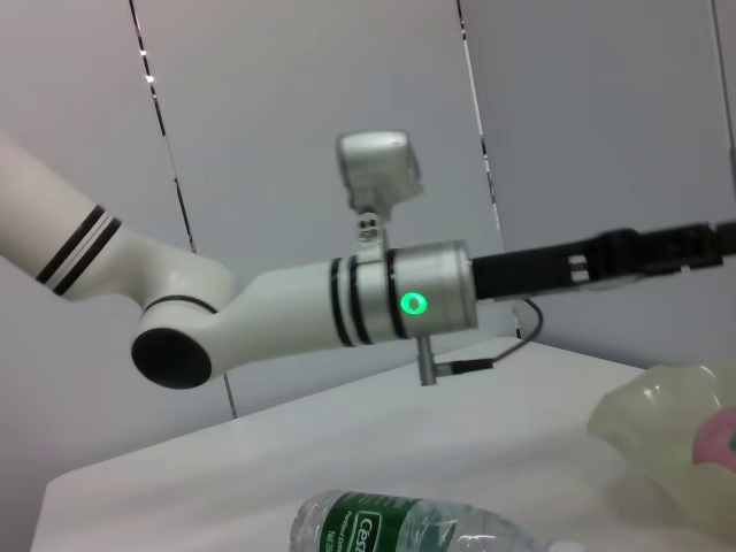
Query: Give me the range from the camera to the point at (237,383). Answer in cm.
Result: ~86.1 centimetres
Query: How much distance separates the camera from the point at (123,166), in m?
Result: ~0.798 metres
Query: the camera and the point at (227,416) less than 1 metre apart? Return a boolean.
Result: true
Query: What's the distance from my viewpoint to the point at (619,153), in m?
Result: ~0.701 metres
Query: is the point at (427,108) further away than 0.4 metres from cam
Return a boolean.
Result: true
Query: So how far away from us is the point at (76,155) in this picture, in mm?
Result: ~781 millimetres
